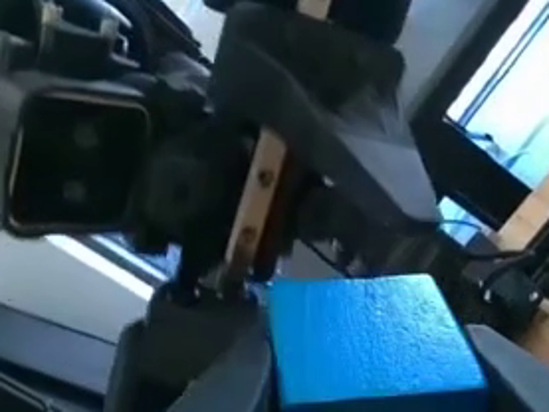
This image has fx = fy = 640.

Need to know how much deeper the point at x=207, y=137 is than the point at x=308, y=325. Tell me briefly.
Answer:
Around 0.093 meters, I think.
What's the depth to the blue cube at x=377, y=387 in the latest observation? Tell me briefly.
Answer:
Maybe 0.084 meters.
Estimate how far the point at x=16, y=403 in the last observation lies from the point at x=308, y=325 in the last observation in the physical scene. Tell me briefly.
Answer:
Estimated: 0.649 meters.
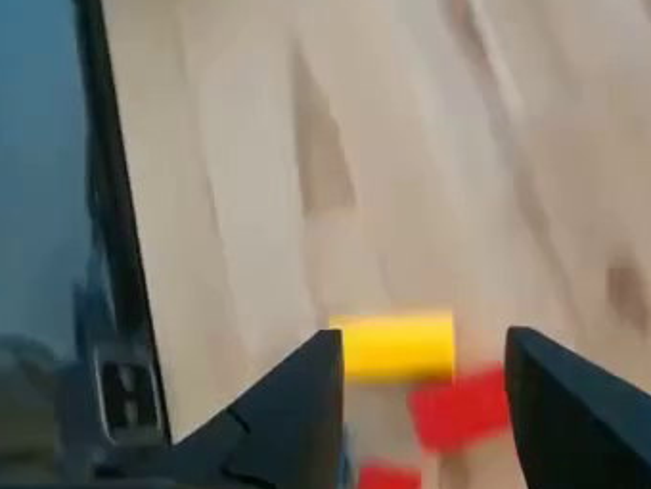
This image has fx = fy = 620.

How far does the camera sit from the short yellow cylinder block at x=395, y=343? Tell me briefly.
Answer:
Maybe 0.293 meters.
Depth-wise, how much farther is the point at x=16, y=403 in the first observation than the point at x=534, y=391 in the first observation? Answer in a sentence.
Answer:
It's 0.580 meters deeper.
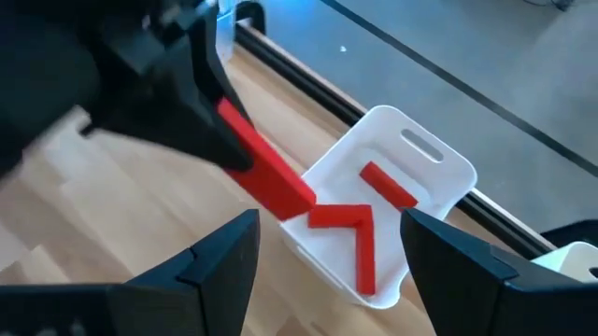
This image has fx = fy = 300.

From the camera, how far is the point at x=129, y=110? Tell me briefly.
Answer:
Maybe 0.108 meters.
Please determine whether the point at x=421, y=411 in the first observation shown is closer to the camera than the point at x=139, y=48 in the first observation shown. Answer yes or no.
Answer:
Yes
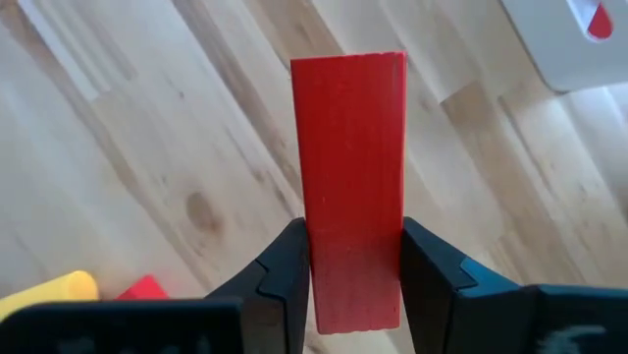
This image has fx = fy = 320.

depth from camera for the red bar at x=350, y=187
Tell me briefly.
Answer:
About 0.088 meters from the camera.
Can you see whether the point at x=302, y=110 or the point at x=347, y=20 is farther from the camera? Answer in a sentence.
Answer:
The farther one is the point at x=347, y=20.
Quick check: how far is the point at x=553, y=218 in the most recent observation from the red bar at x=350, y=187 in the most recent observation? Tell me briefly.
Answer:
Close to 0.258 meters.
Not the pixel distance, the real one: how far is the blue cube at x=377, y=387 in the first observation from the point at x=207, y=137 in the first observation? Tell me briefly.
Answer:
Straight line: 0.119 meters.
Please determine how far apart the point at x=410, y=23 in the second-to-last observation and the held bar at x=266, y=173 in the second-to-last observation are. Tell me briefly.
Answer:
Around 2.240 meters.
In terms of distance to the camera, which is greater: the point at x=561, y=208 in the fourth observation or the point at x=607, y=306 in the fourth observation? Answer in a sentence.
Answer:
The point at x=561, y=208 in the fourth observation is farther.
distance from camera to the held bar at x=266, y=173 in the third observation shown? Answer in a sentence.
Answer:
Its depth is about 0.157 meters.
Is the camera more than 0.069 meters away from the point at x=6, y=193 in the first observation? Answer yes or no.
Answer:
Yes
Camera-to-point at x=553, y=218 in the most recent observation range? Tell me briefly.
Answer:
Maybe 0.263 meters.
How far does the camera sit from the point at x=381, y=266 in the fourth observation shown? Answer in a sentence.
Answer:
The depth is 0.096 meters.
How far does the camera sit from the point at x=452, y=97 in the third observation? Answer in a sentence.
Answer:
The depth is 1.753 meters.
